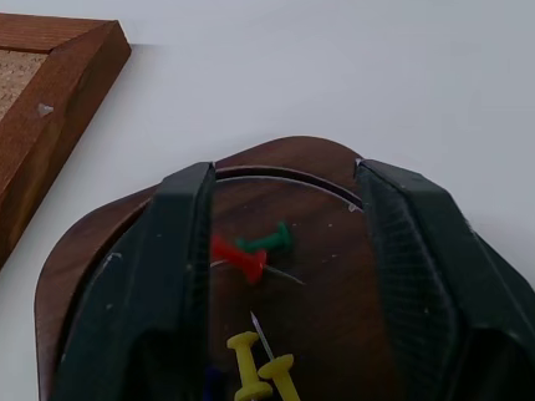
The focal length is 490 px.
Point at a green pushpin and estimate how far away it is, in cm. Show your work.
Pixel: (280, 239)
Opposite edges: (245, 251), (289, 233)
Apparent size = sqrt((289 - 245)^2 + (251 - 233)^2) = 48 px
Physical size: about 1.2 cm
Distance = focal length * physical size / apparent size = 490 * 1.2 / 48 = 12.2 cm
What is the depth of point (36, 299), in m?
0.119
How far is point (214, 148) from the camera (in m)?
0.157
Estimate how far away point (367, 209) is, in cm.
9.6
